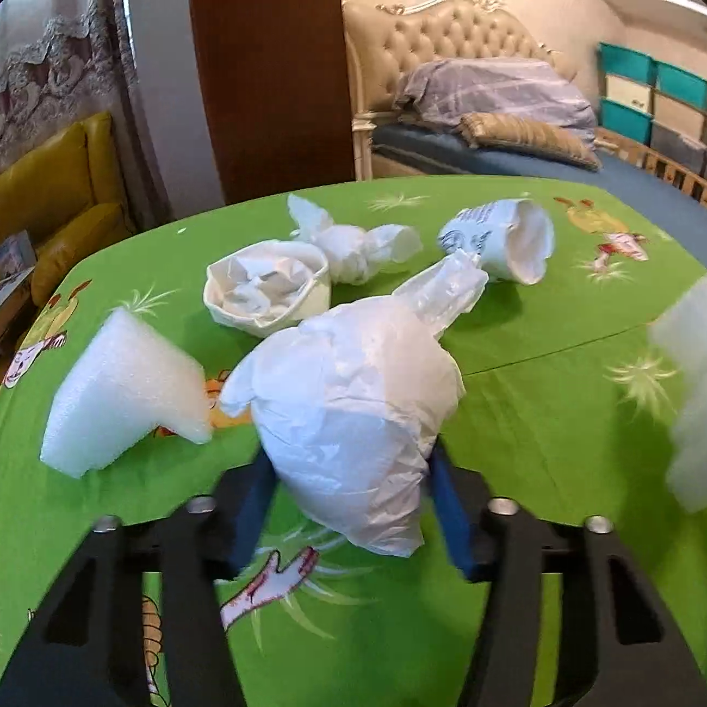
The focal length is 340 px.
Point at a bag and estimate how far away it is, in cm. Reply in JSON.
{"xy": [351, 394], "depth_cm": 8.0}
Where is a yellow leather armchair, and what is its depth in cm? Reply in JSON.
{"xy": [88, 214], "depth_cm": 75.9}
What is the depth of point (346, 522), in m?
0.09
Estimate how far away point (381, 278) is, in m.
0.21
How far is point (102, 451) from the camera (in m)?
0.12
